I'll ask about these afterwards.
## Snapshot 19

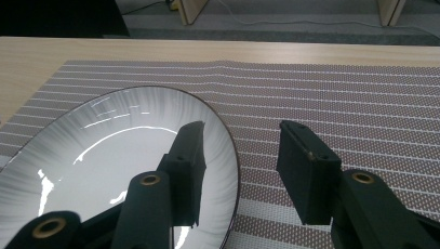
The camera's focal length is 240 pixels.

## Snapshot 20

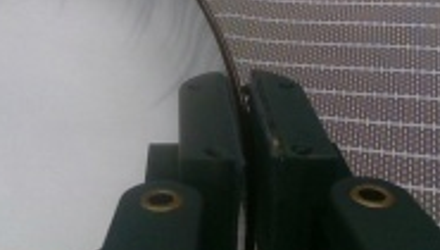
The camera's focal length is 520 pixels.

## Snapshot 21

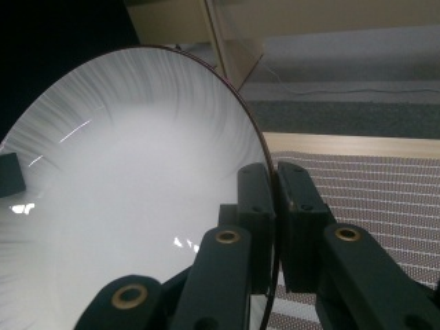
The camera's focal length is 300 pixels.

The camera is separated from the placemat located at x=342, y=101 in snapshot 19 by 21 centimetres.
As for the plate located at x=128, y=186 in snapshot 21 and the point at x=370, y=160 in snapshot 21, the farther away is the point at x=370, y=160 in snapshot 21.
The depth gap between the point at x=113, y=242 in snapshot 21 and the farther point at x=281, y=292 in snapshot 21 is 7 centimetres.
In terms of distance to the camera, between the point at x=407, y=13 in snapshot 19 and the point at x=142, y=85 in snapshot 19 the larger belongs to the point at x=407, y=13 in snapshot 19.
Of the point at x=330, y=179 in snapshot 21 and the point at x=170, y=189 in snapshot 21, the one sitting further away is the point at x=330, y=179 in snapshot 21.
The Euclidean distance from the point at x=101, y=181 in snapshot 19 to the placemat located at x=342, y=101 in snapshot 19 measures 22 centimetres.
